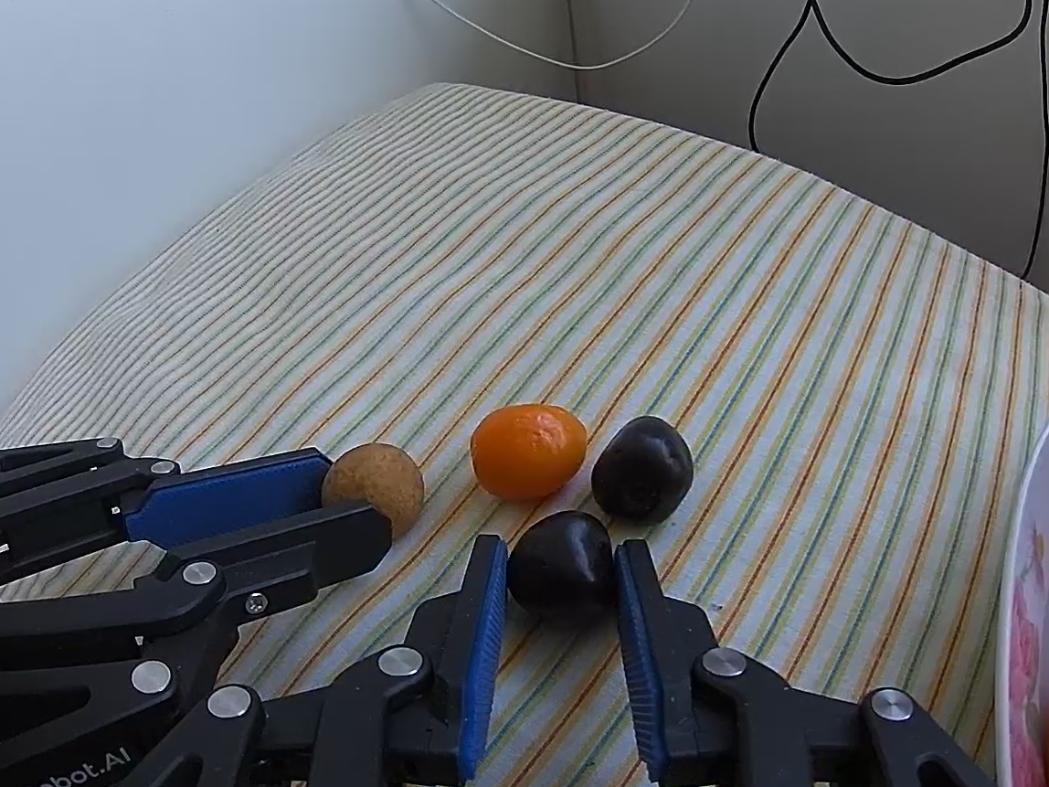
Is the dark round fruit @ (643, 468) under 2 inches across? (yes/no)
Yes.
Hey, the place where the dark round fruit @ (643, 468) is: how would the tiny orange fruit @ (527, 451) have to move to get there, in the camera's left/right, up/down and forward/back? [inches]
1.0 to the right / 0.1 down / 0.3 back
Quick check: is the tiny orange fruit @ (527, 451) more than 0.5 inches wide? (yes/no)
Yes.
